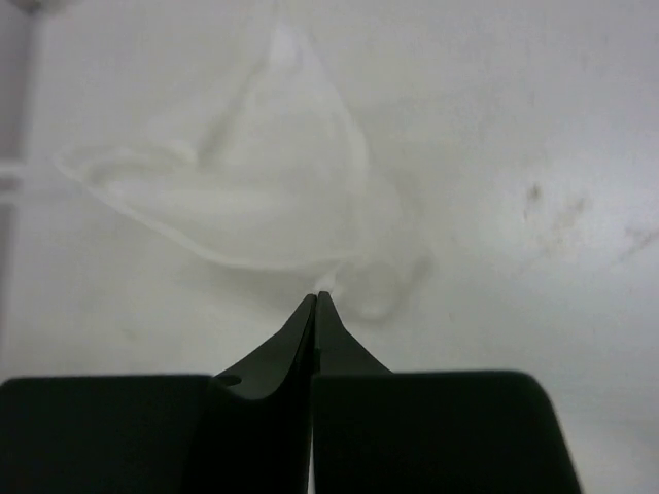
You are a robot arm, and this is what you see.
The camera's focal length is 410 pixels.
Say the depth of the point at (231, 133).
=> 44.3 cm
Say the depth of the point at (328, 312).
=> 12.8 cm
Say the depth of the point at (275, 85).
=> 42.6 cm
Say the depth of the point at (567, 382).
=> 28.3 cm
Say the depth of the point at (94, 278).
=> 50.8 cm
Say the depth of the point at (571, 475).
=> 3.0 cm
